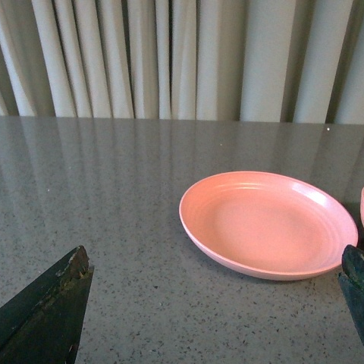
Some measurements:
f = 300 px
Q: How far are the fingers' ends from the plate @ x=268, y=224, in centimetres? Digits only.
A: 28.4
